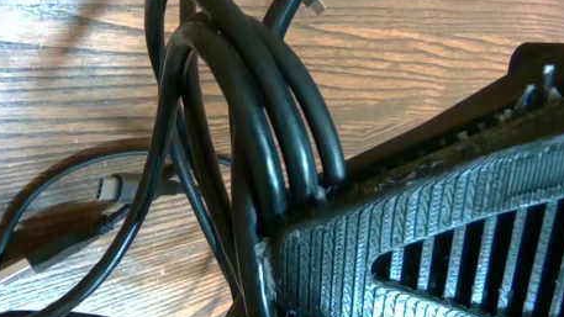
Operator: What distance separates point 300,165 from the camera? Answer in a sentence.
Robot: The distance from the camera to point 300,165 comes out to 0.067 meters.
Operator: What distance separates point 62,0 from the camera? Answer in a sentence.
Robot: The distance from the camera to point 62,0 comes out to 0.166 meters.
Operator: What distance separates point 226,295 from the camera? Answer in a sentence.
Robot: The distance from the camera to point 226,295 comes out to 0.251 meters.
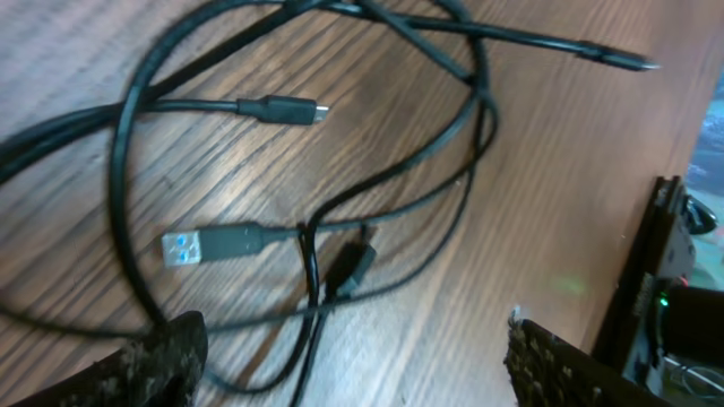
Operator: What distance separates point 321,383 from the camera? Answer in a sentence.
Robot: The distance from the camera to point 321,383 comes out to 0.183 meters.
Operator: What distance separates point 93,130 from the camera? Answer in a sentence.
Robot: The distance from the camera to point 93,130 comes out to 0.131 meters.
Operator: What distance separates point 330,375 from the camera? Answer in a sentence.
Robot: The distance from the camera to point 330,375 comes out to 0.186 meters.
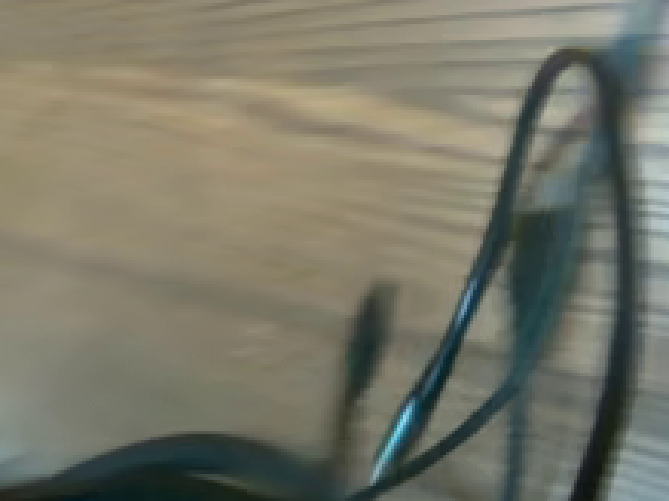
Operator: What distance separates point 90,135 from the camera? Answer in a sentence.
Robot: The distance from the camera to point 90,135 comes out to 0.390 meters.
Operator: What distance separates point 499,401 from the camera? Answer in a sentence.
Robot: The distance from the camera to point 499,401 comes out to 0.305 meters.
Operator: What distance separates point 526,102 from the camera? Answer in a sentence.
Robot: The distance from the camera to point 526,102 comes out to 0.302 meters.
